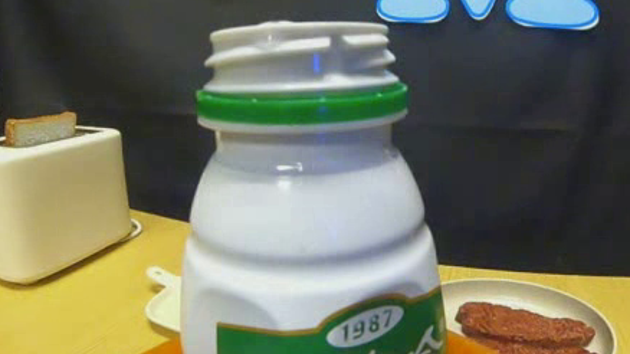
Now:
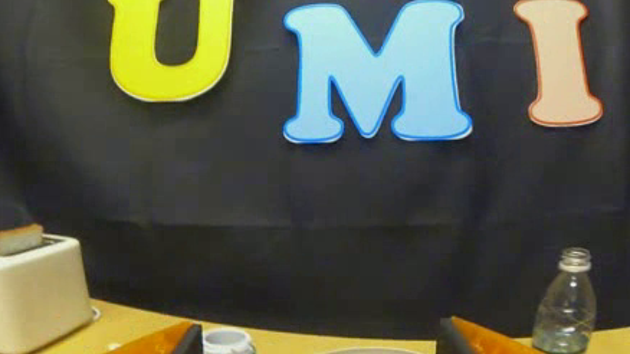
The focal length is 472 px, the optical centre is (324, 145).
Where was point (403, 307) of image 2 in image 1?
[509, 228]
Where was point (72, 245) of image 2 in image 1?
[109, 136]
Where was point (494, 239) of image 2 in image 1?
[613, 155]
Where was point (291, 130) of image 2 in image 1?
[386, 6]
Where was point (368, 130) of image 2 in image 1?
[479, 10]
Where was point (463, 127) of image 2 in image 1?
[589, 16]
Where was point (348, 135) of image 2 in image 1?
[454, 16]
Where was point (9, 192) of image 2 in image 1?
[48, 87]
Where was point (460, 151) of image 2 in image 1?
[582, 47]
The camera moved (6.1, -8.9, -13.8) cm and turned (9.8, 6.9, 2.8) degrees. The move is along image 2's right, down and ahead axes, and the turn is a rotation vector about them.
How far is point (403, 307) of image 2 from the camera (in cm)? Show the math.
Match in image 1: (509, 228)
Lens distortion: too large to triangulate
Depth by eye: about 83.8 cm
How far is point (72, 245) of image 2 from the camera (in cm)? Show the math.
Match in image 1: (109, 136)
Lens distortion: too large to triangulate
Depth by eye: about 70.4 cm
